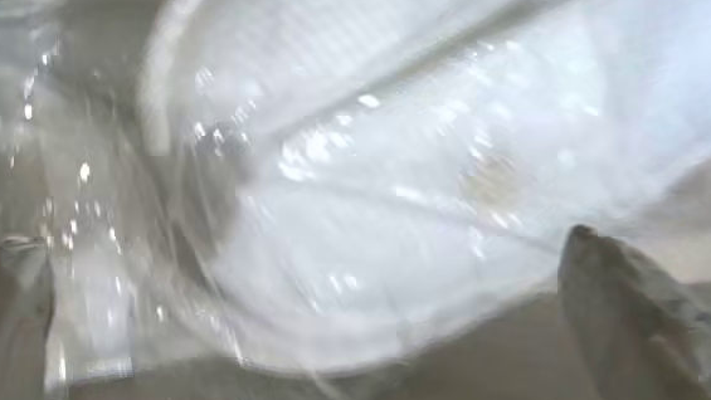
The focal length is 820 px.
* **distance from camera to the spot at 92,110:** 0.23 m
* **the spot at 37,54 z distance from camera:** 0.23 m
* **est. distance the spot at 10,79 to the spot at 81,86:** 0.02 m
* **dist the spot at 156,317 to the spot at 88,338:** 0.02 m
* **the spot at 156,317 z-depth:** 0.24 m
